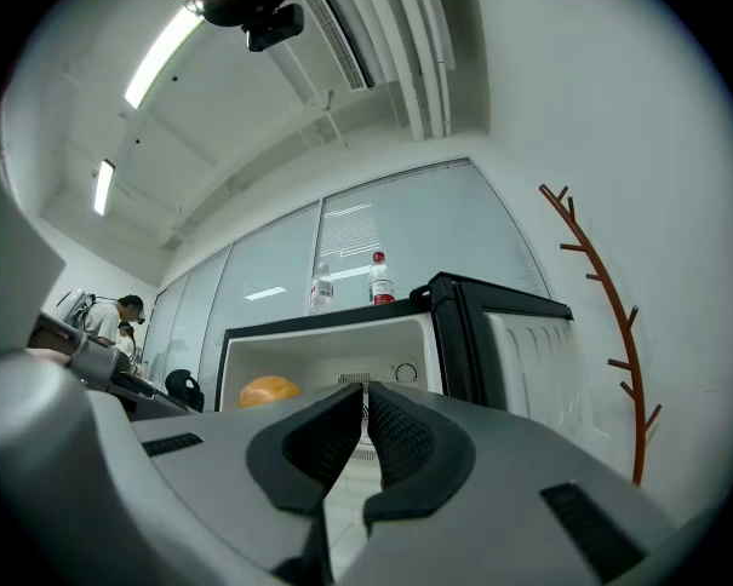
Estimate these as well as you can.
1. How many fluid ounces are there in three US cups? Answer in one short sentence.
Three US cups hold 24 US fluid ounces.
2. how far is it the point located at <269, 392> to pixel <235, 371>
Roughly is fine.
0.19 m
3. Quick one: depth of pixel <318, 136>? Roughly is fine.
1.59 m
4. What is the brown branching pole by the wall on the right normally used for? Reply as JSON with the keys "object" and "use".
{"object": "brown pole with pegs, like a coat stand", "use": "hanging coats, hats and bags"}
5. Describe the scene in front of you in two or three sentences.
My gripper is pointed towards an open, white-lined compartment with a dark frame, and there is a rounded orange item near its opening. Two bottles stand on top of it, in front of large glass panels. People are visible off to the left, and long lights and pipes run along the high white ceiling.
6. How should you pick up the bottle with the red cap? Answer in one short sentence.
Grip it gently around the middle and keep it upright so it doesn't tip or get crushed.
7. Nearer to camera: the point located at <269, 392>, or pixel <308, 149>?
the point located at <269, 392>
